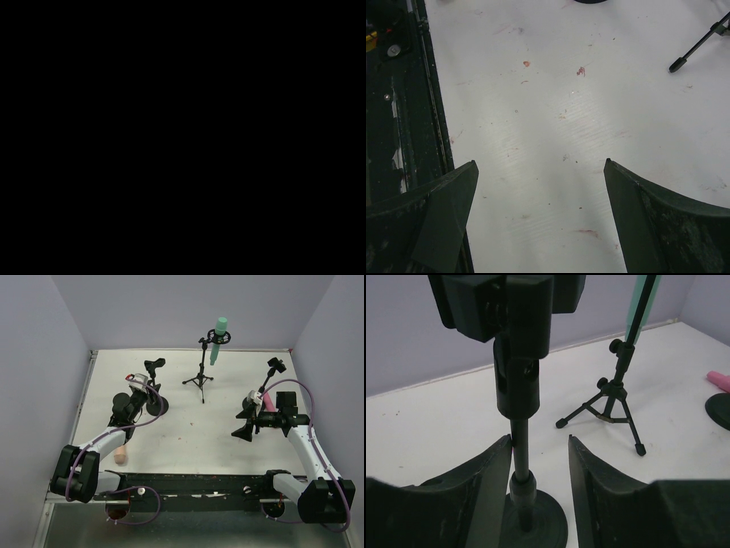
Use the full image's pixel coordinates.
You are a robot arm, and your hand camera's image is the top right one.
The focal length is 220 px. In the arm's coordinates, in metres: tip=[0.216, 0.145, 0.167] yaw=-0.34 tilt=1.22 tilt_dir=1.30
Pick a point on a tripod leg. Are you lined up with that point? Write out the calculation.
Tripod leg: pixel (691, 52)
Spot straight below the gripper: (566, 192)
Offset right in the image ≈ 0.177 m
Offset up in the image ≈ 0.172 m
Image right, in the arm's axes = (cos(yaw), sin(yaw)) = (cos(-0.34), sin(-0.34)) = (0.943, -0.333)
Image up, in the arm's axes = (-sin(yaw), cos(yaw)) = (0.333, 0.943)
Move = offset right × image right + offset up × image up = 0.177 × (0.943, -0.333) + 0.172 × (0.333, 0.943) = (0.224, 0.103) m
New position = tip + move = (0.216, 0.145) + (0.224, 0.103) = (0.440, 0.248) m
Distance to move = √(0.224² + 0.103²) = 0.247 m
Lined up (within 0.02 m)? 0.247 ≥ 0.02, so no
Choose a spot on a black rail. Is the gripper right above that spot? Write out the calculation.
Black rail: pixel (400, 113)
Spot straight below the gripper: (566, 192)
Offset right in the image ≈ -0.288 m
Offset up in the image ≈ 0.141 m
Image right, in the arm's axes = (cos(yaw), sin(yaw)) = (cos(-0.34), sin(-0.34)) = (0.943, -0.333)
Image up, in the arm's axes = (-sin(yaw), cos(yaw)) = (0.333, 0.943)
Move = offset right × image right + offset up × image up = -0.288 × (0.943, -0.333) + 0.141 × (0.333, 0.943) = (-0.225, 0.229) m
New position = tip + move = (0.216, 0.145) + (-0.225, 0.229) = (-0.009, 0.374) m
Distance to move = √((-0.225)² + 0.229²) = 0.321 m
Lined up (within 0.02 m)? 0.321 ≥ 0.02, so no
